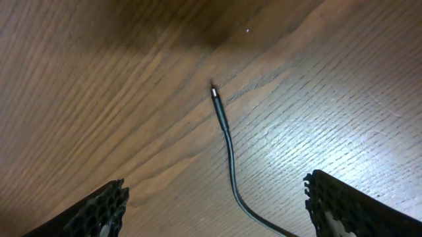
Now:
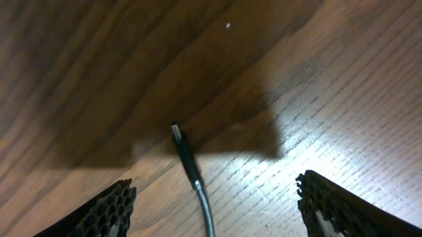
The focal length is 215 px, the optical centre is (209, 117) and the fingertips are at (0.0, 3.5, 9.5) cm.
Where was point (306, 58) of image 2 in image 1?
[296, 51]
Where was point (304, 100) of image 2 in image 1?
[295, 77]
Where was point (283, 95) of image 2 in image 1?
[281, 74]
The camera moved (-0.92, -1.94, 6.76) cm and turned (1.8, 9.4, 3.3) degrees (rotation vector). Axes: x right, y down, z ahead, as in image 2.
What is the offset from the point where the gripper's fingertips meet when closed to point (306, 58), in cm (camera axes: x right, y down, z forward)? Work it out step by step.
Match in image 1: (296, 51)
Lens distortion: small
Without the rotation = (296, 51) rotated by (-1.8, -9.4, -3.3) degrees = (253, 58)
Disparity in x = 253 - 306 = -53 px
Pixels from centre = 253 - 209 = 44 px
Depth = (focal length · move right - pixels from centre · move ahead) / disparity = (215 · (-0.92) - 44 · 6.76) / (-53) = (-197.8 - 297.44) / (-53) = -495.24 / (-53) = 9.3 cm
Right of the camera = (x - centre x) · depth / focal length = (306 - 209) · 9.3 / 215 = 4.2 cm
Down from the camera = (y - centre y) · depth / focal length = (58 - 117) · 9.3 / 215 = -2.6 cm
From the fingertips = (right, down, depth) - fingertips = (4.2, -2.6, 9.3) - (0.0, 3.5, 9.5) = (4.2, -6.1, -0.2) cm
Would the fingertips close on that exact spot? no
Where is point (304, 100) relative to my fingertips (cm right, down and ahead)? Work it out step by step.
Match in image 1: (295, 77)
Lens distortion: small
Without the rotation = (295, 77) rotated by (-1.8, -9.4, -3.3) degrees = (254, 82)
Disparity in x = 254 - 304 = -50 px
Pixels from centre = 254 - 209 = 45 px
Depth = (focal length · move right - pixels from centre · move ahead) / disparity = (215 · (-0.92) - 45 · 6.76) / (-50) = (-197.8 - 304.2) / (-50) = -502 / (-50) = 10.0 cm
Right of the camera = (x - centre x) · depth / focal length = (304 - 209) · 10.0 / 215 = 4.4 cm
Down from the camera = (y - centre y) · depth / focal length = (100 - 117) · 10.0 / 215 = -0.8 cm
From the fingertips = (right, down, depth) - fingertips = (4.4, -0.8, 10.0) - (0.0, 3.5, 9.5) = (4.4, -4.3, 0.5) cm
Would the fingertips close on that exact spot? no
